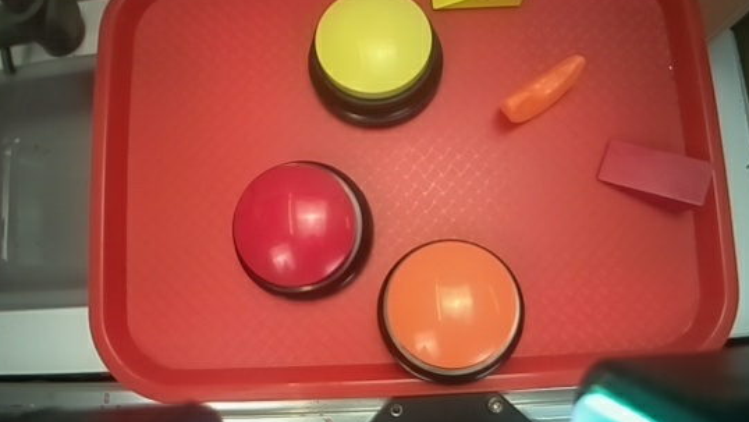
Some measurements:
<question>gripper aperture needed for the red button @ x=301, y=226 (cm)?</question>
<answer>approx. 8.0 cm</answer>
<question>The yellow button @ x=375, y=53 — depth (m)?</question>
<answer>approx. 0.274 m</answer>
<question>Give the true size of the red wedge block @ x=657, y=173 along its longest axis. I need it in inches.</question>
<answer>approx. 2.6 in</answer>
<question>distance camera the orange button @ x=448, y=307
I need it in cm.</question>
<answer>approx. 25.0 cm</answer>
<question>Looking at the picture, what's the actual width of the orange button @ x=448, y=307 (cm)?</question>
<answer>approx. 7.9 cm</answer>
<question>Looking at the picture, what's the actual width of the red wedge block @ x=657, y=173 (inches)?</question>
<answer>approx. 1.2 in</answer>
